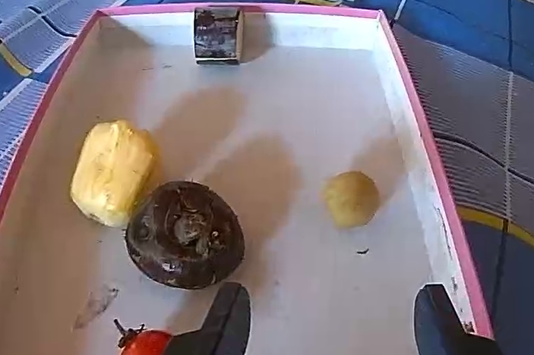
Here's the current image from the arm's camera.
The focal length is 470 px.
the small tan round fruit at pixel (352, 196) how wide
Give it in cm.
2.3 centimetres
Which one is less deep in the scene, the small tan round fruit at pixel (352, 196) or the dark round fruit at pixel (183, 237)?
the dark round fruit
